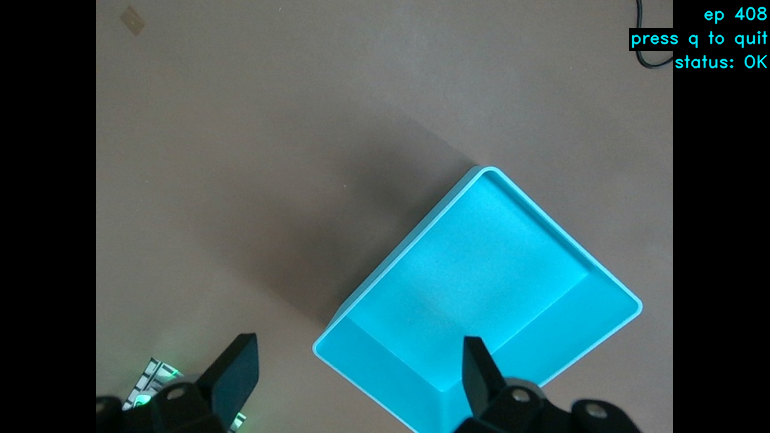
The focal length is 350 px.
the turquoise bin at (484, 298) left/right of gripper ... Right
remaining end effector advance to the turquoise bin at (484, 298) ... 329 millimeters
